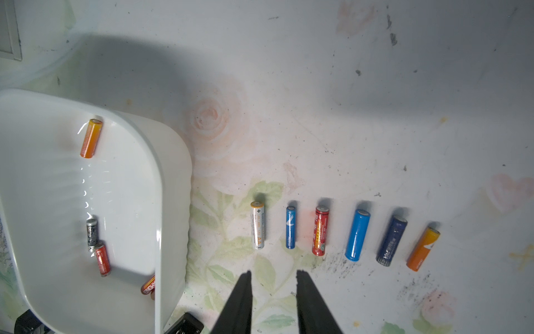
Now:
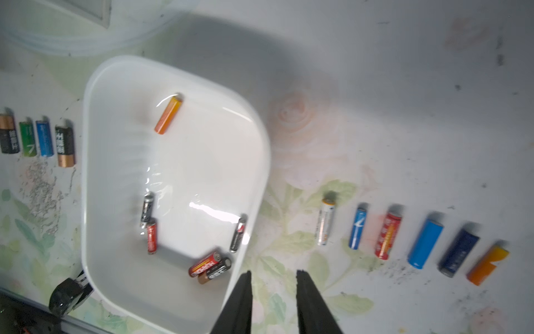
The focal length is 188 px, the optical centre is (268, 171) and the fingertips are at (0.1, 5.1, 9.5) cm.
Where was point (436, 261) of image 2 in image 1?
[374, 251]
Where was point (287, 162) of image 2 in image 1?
[212, 169]
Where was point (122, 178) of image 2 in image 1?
[56, 206]
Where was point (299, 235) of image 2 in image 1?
[239, 240]
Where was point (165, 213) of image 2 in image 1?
[111, 234]
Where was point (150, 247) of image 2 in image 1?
[102, 270]
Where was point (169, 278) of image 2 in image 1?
[124, 298]
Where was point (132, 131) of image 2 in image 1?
[56, 159]
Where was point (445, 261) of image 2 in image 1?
[381, 250]
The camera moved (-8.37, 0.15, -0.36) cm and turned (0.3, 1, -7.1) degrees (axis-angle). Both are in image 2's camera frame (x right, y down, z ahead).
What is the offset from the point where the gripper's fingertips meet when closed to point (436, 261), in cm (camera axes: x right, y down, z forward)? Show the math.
Match in image 1: (374, 251)
Lens distortion: small
With the camera's turn undone = (374, 251) rotated by (-0.3, -1, 7.1) degrees = (359, 264)
Shift in x = 359 - 436 = -77 px
Pixels from centre = 359 - 268 = 91 px
Depth = (focal length × move right - pixels from centre × move ahead) / shift = (188 × (-8.37) - 91 × (-0.36)) / (-77) = (-1573.56 - (-32.76)) / (-77) = -1540.8 / (-77) = 20.0 cm
Right of the camera ≈ 17.9 cm
Down from the camera ≈ 8.9 cm
From the fingertips = (right, down, depth) - fingertips = (17.9, 8.9, 20.0) - (0.1, 5.1, 9.5) = (17.8, 3.8, 10.5) cm
Between the fingers? no
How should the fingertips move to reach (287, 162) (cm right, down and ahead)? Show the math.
Match in image 1: (212, 169)
Lens distortion: small
With the camera's turn undone = (212, 169) rotated by (-0.3, -1, 7.1) degrees = (209, 163)
Shift in x = 209 - 287 = -78 px
Pixels from centre = 209 - 268 = -59 px
Depth = (focal length × move right - pixels from centre × move ahead) / shift = (188 × (-8.37) - (-59) × (-0.36)) / (-78) = (-1573.56 - 21.24) / (-78) = -1594.8 / (-78) = 20.4 cm
Right of the camera = (x - centre x) × depth / focal length = (287 - 268) × 20.4 / 188 = 2.1 cm
Down from the camera = (y - centre y) × depth / focal length = (162 - 171) × 20.4 / 188 = -1.0 cm
From the fingertips = (right, down, depth) - fingertips = (2.1, -1.0, 20.4) - (0.1, 5.1, 9.5) = (2.0, -6.1, 10.9) cm
Between the fingers? no
